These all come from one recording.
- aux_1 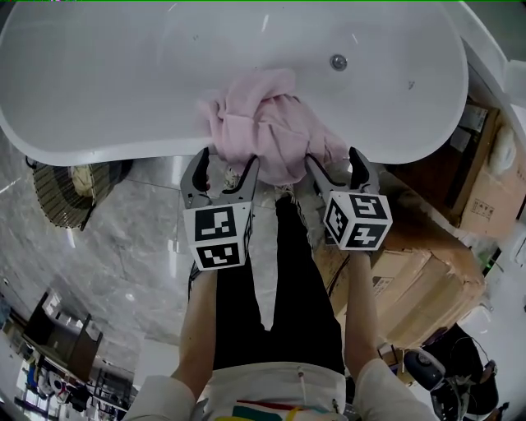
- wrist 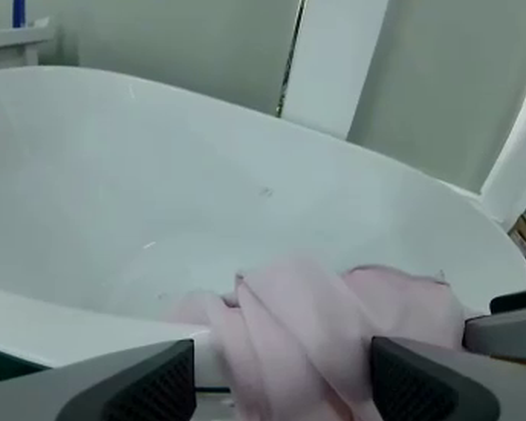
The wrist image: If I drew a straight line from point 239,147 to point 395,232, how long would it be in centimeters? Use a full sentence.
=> A straight line from point 239,147 to point 395,232 would be 55.8 centimeters long.
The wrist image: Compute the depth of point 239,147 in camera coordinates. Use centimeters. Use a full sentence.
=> Point 239,147 has a depth from the camera of 63.8 centimeters.
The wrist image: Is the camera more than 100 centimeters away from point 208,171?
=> no
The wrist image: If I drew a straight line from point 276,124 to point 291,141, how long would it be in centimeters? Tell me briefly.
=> Straight-line distance, point 276,124 to point 291,141: 6.3 centimeters.
